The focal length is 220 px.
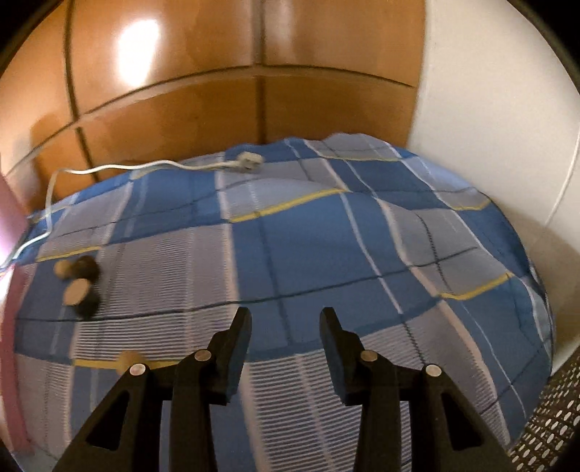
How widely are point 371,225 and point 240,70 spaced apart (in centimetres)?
35.9

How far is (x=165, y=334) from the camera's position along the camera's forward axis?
0.153 m

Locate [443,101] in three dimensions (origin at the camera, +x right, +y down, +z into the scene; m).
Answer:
(0.369, -0.353, 0.328)

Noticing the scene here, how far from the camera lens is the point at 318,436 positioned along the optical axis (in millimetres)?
104

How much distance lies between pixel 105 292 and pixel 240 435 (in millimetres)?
191

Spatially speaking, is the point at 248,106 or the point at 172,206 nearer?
the point at 172,206

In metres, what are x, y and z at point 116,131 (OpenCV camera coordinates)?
(-0.337, -0.244, 0.300)

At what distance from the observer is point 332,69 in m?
0.328

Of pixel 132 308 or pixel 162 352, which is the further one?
pixel 132 308

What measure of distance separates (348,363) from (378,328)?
0.335ft

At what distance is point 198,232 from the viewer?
23.5 cm

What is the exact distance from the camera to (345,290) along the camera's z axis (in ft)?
0.611

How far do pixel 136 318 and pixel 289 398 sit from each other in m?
0.144

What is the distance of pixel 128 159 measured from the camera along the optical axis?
350 millimetres

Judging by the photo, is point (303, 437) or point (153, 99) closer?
point (303, 437)

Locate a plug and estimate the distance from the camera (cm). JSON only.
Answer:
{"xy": [247, 162], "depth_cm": 31.3}

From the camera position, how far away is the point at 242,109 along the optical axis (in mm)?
359

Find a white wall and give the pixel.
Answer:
[507,108]

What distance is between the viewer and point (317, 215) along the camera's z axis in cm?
23.6
